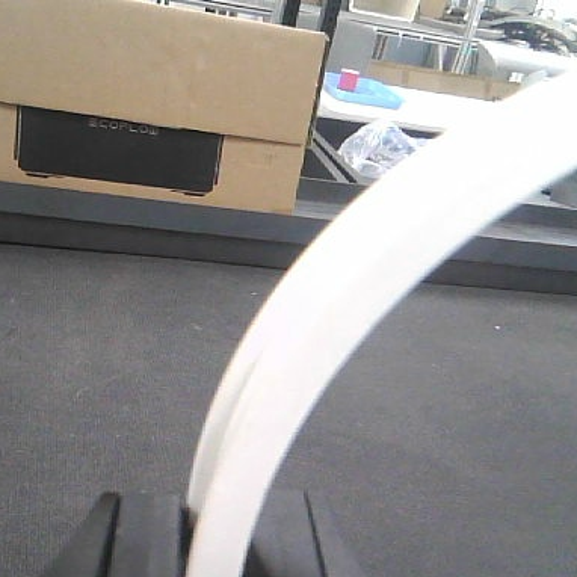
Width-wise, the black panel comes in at 7.4 cm.
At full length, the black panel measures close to 24.1 cm.
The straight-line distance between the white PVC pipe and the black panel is 83.3 cm.
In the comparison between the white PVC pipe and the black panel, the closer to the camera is the white PVC pipe.
